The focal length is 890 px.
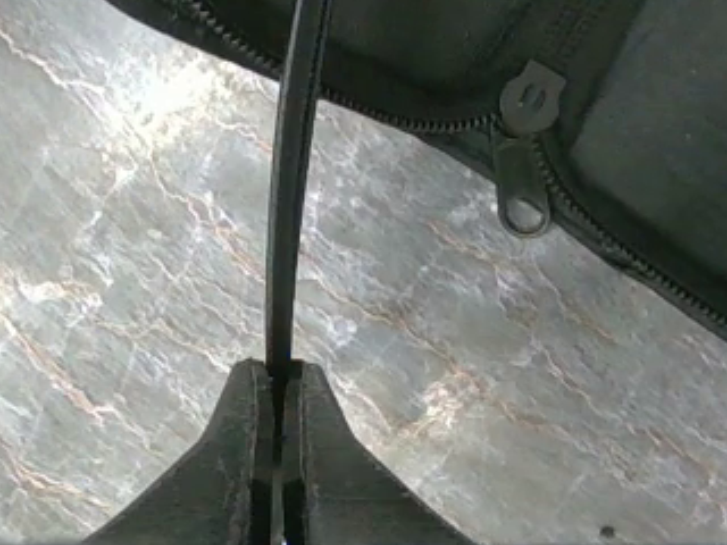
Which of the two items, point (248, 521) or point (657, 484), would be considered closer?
point (248, 521)

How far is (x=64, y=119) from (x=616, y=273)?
0.122 meters

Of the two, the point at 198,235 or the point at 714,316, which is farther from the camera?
the point at 198,235

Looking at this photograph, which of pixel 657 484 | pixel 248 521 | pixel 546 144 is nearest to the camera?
pixel 248 521

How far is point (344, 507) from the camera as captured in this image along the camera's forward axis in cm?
8.8

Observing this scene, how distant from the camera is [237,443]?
0.346 feet

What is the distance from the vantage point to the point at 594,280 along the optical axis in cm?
17.8

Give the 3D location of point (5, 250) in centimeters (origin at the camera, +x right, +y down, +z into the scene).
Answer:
(-8.6, -0.5, 20.7)

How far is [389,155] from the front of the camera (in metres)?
0.181

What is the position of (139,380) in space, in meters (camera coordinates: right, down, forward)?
(-0.053, 0.026, 0.208)

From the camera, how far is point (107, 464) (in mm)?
216

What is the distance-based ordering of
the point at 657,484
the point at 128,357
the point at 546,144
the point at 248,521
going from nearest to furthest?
the point at 248,521
the point at 546,144
the point at 657,484
the point at 128,357

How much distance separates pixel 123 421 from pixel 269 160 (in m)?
0.075

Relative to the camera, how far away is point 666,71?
15.8cm

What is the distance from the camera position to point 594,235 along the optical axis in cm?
16.8

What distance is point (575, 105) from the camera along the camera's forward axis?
161 millimetres

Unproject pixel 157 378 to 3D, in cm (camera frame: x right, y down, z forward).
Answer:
(-4.8, 2.5, 20.6)

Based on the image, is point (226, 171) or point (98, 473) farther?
point (98, 473)

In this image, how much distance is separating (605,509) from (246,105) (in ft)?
0.371

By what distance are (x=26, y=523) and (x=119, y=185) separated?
0.097 meters

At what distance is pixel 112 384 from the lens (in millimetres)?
210

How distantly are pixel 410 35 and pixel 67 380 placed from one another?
121 millimetres

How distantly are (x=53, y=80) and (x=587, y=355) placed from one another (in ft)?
0.423
